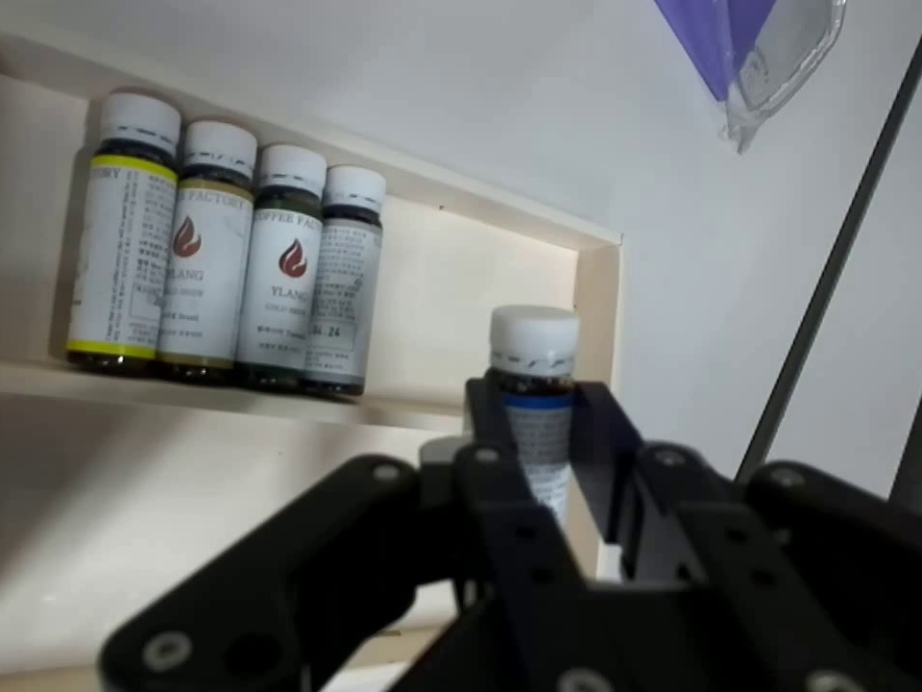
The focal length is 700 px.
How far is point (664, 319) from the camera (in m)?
0.376
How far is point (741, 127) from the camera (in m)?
0.414
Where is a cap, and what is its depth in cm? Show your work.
Position in the image: (535, 330)
Opposite edges: (490, 341), (577, 341)
Size in the image = 577 - 490 = 87 px
True size: about 2.1 cm
Distance = focal length * true size / size in the image = 700 * 2.1 / 87 = 16.9 cm
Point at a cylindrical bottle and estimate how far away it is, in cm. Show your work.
Position in the image: (129, 198)
Opposite edges: (108, 371), (143, 96)
Size in the image = sqrt((143 - 108)^2 + (371 - 96)^2) = 277 px
True size: about 8.1 cm
Distance = focal length * true size / size in the image = 700 * 8.1 / 277 = 20.5 cm
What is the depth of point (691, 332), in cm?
38.9
